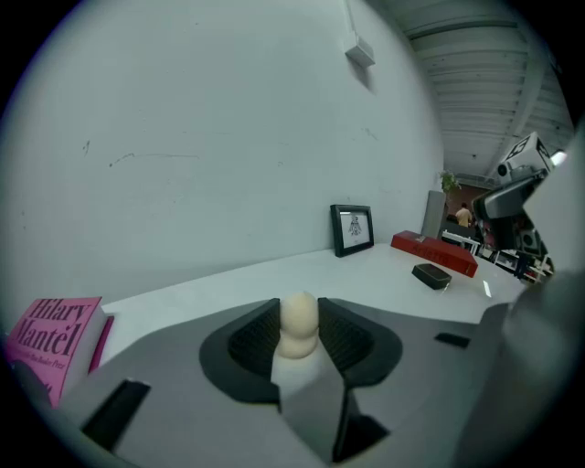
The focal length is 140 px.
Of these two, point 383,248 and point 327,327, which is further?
point 383,248

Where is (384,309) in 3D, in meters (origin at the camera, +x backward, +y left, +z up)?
(-0.149, -0.119, -0.100)

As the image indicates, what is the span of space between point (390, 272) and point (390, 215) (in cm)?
33.0

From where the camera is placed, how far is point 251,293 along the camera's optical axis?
170mm

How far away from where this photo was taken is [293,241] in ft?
0.894

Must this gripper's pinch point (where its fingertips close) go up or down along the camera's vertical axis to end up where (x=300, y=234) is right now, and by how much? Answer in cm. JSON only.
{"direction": "up", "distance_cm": 5.1}

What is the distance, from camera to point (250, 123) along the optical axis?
0.569 ft

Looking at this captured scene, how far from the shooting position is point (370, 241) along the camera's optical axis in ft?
1.173

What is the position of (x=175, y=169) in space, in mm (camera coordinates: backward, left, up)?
(-143, 160, 87)

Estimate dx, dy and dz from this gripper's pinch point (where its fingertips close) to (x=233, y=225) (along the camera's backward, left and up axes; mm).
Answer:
(-96, 103, 66)

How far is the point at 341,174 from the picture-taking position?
0.288 m

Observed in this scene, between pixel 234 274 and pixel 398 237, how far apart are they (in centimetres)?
43.7

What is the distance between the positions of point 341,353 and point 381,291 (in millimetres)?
162

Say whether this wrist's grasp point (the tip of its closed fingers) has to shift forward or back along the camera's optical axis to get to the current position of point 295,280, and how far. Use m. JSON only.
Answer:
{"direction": "forward", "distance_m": 0.097}

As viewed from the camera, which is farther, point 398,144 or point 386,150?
point 398,144

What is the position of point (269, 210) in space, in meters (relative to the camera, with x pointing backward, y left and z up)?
(-0.230, 0.042, 0.039)

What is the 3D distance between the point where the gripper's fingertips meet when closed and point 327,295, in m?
0.083

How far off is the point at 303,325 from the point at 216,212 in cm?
18.6

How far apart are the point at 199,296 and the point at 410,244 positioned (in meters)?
0.491

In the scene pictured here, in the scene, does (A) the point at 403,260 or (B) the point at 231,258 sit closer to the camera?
(B) the point at 231,258

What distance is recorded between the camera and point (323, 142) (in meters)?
0.243

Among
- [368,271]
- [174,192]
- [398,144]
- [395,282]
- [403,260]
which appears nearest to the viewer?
[174,192]

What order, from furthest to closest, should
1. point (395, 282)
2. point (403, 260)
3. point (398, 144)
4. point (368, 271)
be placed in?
point (398, 144) > point (403, 260) > point (368, 271) > point (395, 282)

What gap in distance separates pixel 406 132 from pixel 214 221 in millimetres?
763

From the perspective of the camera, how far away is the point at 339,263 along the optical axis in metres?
0.265

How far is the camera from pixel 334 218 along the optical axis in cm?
28.9

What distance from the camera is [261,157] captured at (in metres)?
0.199
